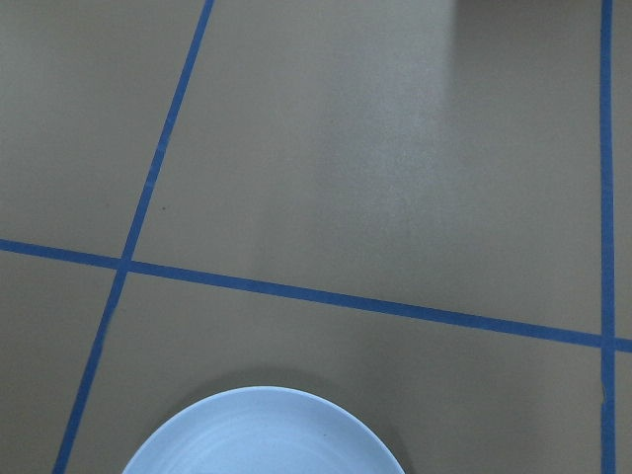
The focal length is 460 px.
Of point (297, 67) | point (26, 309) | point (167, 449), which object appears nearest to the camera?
point (167, 449)

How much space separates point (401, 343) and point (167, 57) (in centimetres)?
36.3

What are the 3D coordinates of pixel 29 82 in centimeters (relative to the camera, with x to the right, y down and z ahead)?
(-30.0, -15.9, 47.3)

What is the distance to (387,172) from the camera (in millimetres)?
410

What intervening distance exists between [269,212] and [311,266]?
0.206 feet

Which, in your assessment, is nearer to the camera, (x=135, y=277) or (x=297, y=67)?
(x=135, y=277)

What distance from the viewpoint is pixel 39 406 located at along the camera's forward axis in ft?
1.216

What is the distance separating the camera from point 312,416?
13.27 inches

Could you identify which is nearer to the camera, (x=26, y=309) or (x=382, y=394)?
(x=382, y=394)

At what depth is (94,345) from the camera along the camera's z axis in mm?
383

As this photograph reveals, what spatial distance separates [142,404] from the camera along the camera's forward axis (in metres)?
0.366

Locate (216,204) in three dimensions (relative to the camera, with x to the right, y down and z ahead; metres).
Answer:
(-0.091, -0.028, 0.414)

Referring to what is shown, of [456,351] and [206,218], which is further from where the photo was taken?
[206,218]

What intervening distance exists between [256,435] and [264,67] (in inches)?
13.30

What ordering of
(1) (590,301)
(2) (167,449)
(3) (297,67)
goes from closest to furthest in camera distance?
(2) (167,449) → (1) (590,301) → (3) (297,67)

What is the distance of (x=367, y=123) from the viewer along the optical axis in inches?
16.82

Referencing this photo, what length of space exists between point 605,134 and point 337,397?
32.8 cm

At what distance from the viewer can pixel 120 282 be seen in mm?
399

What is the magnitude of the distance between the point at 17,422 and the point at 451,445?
34.4cm

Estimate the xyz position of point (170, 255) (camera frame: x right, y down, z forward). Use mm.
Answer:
(-129, 17, 403)

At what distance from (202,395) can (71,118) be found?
0.995 feet

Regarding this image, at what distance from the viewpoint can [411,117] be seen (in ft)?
1.397

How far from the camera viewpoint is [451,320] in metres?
0.367
